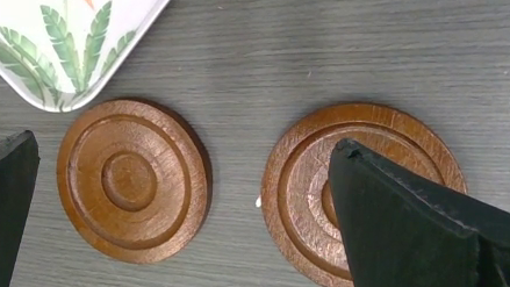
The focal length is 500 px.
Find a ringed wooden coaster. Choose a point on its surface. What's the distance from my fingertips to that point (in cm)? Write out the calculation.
Where the fingertips would meet: at (179, 149), depth: about 14.9 cm
Ringed wooden coaster: at (133, 166), depth: about 32.8 cm
Forward = object depth - fingertip depth = 32.8 - 14.9 = 17.9 cm
Right of the fingertips: about -3.4 cm
Down from the fingertips: about 3.3 cm
Distance = sqrt(forward^2 + right^2 + down^2) = sqrt(17.9^2 + (-3.4)^2 + 3.3^2) = 18.5 cm
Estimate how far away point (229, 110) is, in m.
0.31
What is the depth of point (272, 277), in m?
0.31
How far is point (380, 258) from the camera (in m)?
0.11
